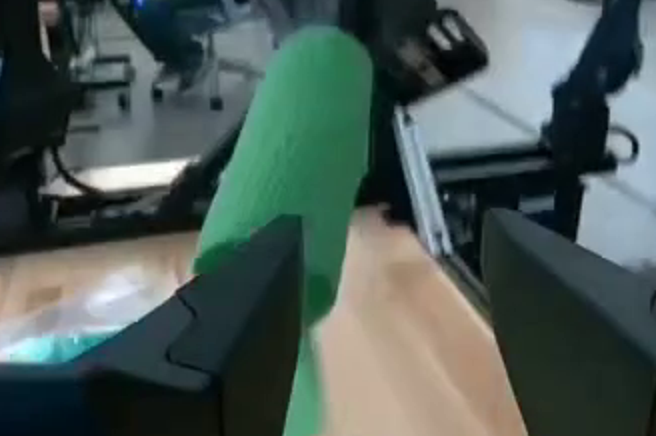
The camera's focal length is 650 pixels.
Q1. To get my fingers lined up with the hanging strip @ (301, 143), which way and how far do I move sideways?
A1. left 1.9 cm

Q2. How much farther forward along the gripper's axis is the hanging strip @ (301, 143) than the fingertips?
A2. 6.3 cm

